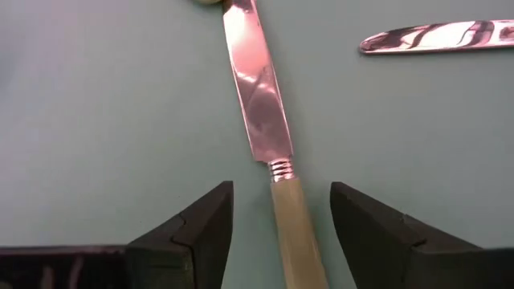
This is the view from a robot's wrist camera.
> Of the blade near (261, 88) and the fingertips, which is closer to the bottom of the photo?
the fingertips
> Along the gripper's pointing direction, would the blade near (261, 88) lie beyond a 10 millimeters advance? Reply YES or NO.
YES
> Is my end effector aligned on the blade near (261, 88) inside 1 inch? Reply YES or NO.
NO
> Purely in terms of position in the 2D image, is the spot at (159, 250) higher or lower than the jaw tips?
lower
